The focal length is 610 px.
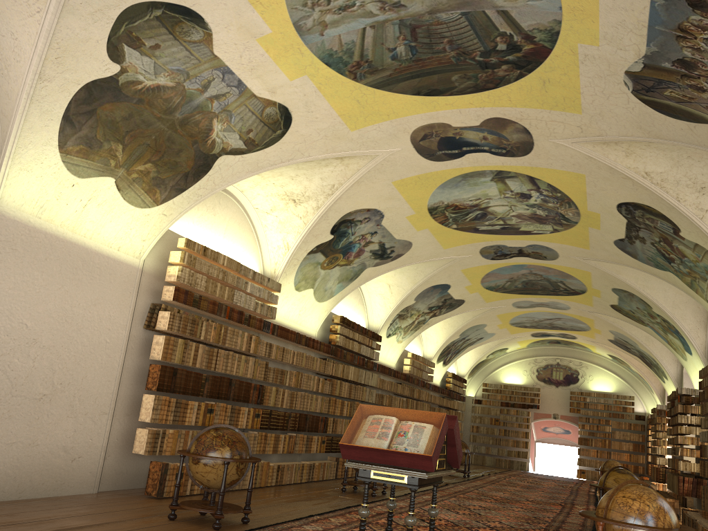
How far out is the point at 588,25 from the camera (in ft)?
26.6

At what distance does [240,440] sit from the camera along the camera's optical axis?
938 cm

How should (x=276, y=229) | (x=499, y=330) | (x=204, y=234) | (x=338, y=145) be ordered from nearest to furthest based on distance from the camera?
(x=338, y=145) < (x=204, y=234) < (x=276, y=229) < (x=499, y=330)

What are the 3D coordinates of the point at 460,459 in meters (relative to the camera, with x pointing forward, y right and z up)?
(9.03, 1.56, -2.68)

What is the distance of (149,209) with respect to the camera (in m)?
11.2

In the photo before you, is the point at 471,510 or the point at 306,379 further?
the point at 306,379

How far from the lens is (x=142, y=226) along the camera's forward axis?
1123cm

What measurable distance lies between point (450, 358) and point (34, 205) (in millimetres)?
25416

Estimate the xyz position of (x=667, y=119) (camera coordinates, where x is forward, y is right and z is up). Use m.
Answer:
(9.25, 4.73, 2.39)

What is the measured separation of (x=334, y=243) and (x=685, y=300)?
1081 cm

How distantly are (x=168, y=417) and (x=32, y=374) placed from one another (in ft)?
9.16

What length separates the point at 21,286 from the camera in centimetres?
915

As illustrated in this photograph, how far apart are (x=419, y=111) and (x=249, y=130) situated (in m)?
3.16

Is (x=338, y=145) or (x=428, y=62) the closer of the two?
(x=428, y=62)

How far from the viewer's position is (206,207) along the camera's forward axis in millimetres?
13481

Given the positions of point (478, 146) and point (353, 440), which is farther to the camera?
point (478, 146)

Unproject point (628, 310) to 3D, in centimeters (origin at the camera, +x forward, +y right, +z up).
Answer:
(2199, 986, -116)

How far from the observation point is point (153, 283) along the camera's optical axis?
1197 centimetres

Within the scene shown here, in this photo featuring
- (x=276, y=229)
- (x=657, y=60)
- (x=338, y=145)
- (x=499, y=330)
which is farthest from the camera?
(x=499, y=330)

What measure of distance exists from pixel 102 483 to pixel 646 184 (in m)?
11.5

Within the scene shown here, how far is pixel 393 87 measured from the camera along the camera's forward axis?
1069cm

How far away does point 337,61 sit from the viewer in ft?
32.6

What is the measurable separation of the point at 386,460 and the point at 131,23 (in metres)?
6.75
